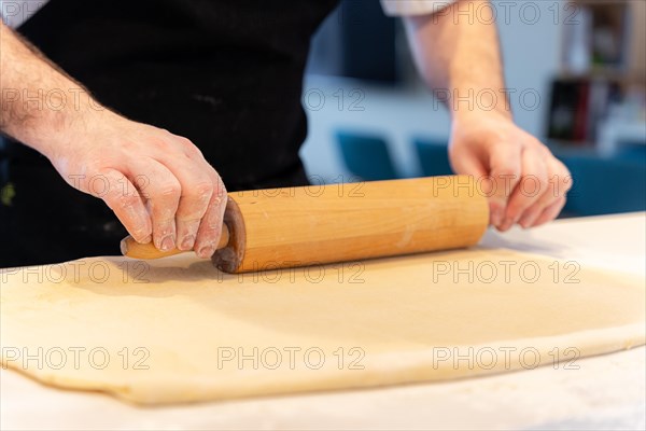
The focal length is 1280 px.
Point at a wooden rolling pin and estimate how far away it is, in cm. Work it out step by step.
Pixel: (341, 224)
Edges: (122, 247), (487, 208)
Span in the image = sqrt((487 - 122)**2 + (247 - 208)**2) = 367 px
Actual span ~ 33.0 cm
Depth = focal length * actual span / span in the image = 1280 * 33.0 / 367 = 115.1 cm
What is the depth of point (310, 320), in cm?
99.8
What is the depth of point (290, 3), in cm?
140.7
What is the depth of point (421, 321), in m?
1.00
